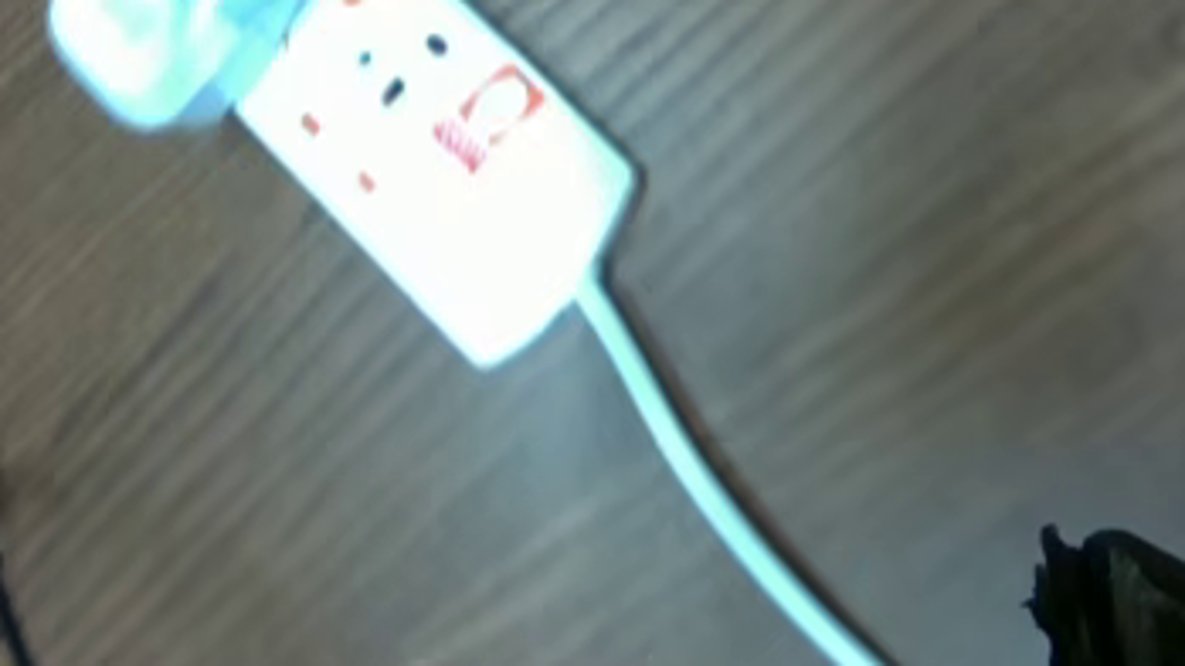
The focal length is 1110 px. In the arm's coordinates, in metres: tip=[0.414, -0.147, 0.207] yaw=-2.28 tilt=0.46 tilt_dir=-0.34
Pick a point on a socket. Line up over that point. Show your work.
Socket: at (402, 110)
Spot straight below the gripper: (674, 303)
Error right in the picture ≈ -0.071 m
Error up in the picture ≈ 0.051 m
Picture right, in the arm's axes = (cos(yaw), sin(yaw)) = (cos(-2.28), sin(-2.28)) = (-0.651, -0.759)
Picture up, in the arm's axes = (-sin(yaw), cos(yaw)) = (0.759, -0.651)
Move = error right * picture right + error up * picture up = -0.071 * (-0.651, -0.759) + 0.051 * (0.759, -0.651) = (0.085, 0.021) m
New position = tip + move = (0.414, -0.147) + (0.085, 0.021) = (0.499, -0.126) m
Length of the move = sqrt(0.085^2 + 0.021^2) = 0.088 m
Already lined up (within 0.02 m)? 0.088 >= 0.02, so no
